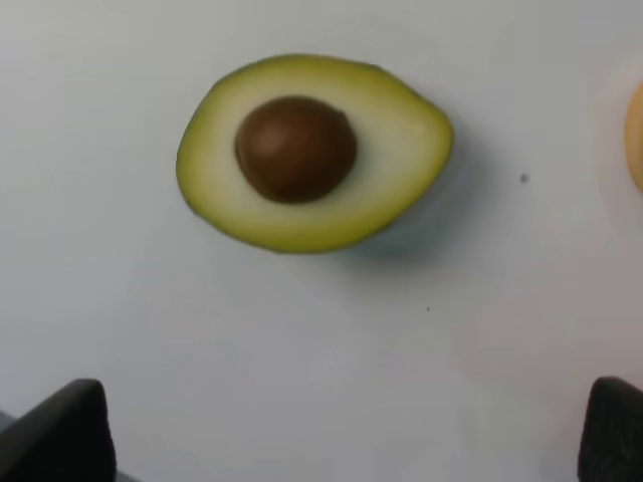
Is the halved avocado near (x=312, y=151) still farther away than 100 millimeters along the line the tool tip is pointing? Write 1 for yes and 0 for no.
0
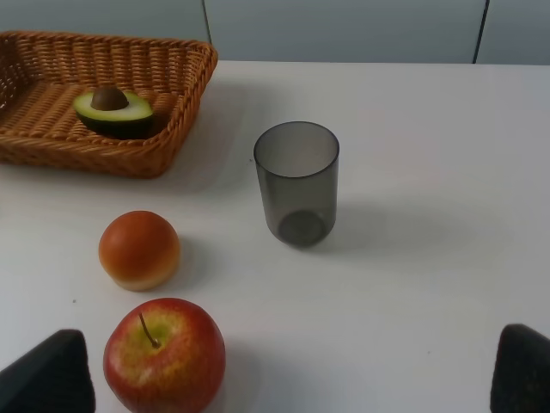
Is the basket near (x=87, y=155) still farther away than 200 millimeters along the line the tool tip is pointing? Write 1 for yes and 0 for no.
1
